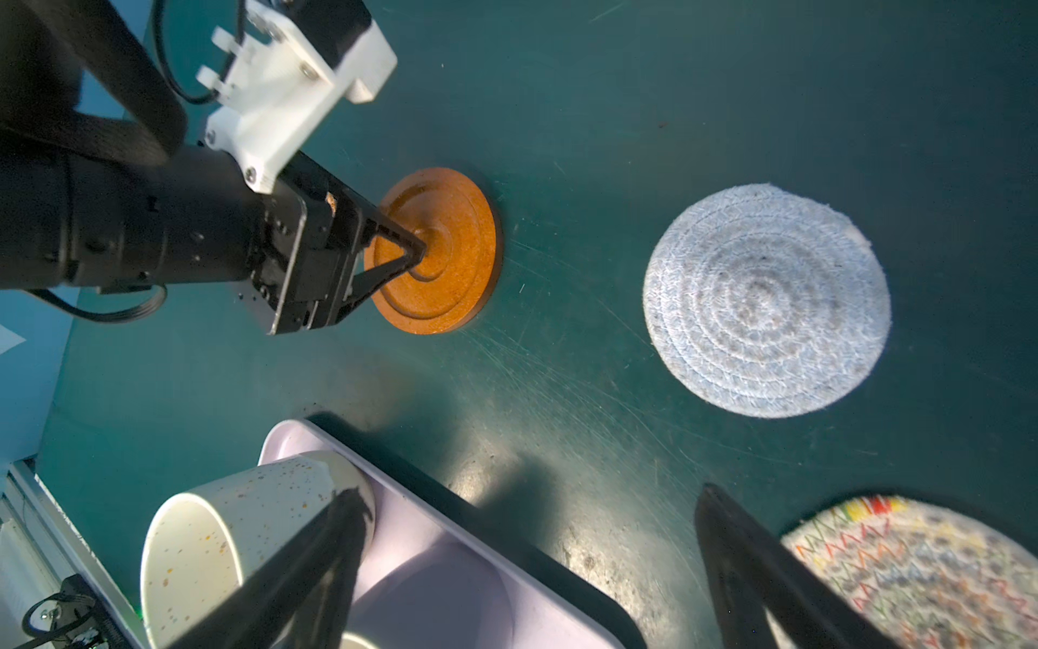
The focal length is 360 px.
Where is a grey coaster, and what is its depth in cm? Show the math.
Pixel: (766, 300)
Endpoints: (728, 410), (805, 198)
Size in the image = √((805 - 728)² + (410 - 198)²) = 226 px
True size ≈ 10.6 cm
Distance from the camera = focal length × true size / size in the image = 360 × 10.6 / 226 = 16.9 cm
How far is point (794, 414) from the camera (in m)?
0.177
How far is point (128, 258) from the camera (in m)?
0.129
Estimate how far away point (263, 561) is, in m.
0.176
